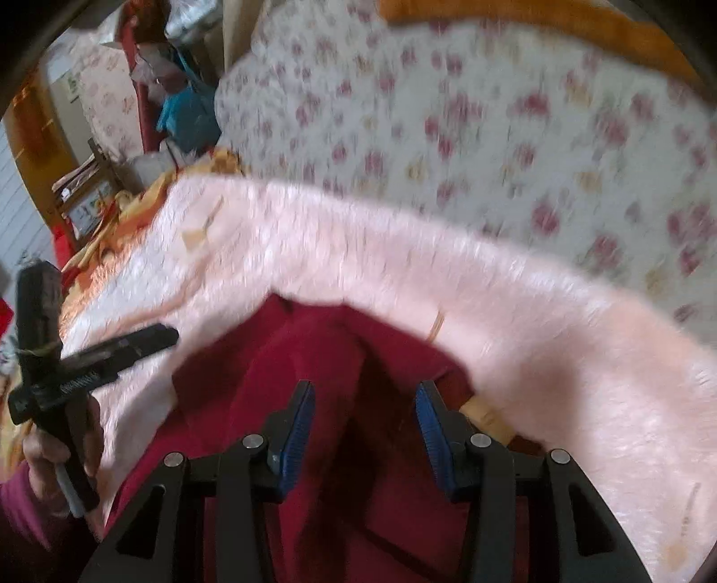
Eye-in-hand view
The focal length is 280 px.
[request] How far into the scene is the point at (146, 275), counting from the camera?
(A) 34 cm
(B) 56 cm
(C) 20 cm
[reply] A
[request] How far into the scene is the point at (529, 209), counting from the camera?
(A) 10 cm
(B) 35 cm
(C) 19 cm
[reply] C
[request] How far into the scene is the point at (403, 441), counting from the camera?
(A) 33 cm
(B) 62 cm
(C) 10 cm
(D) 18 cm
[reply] D
